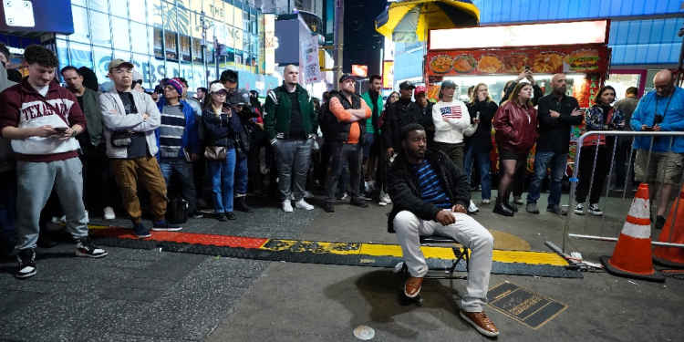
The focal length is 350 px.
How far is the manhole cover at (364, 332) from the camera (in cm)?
265.2
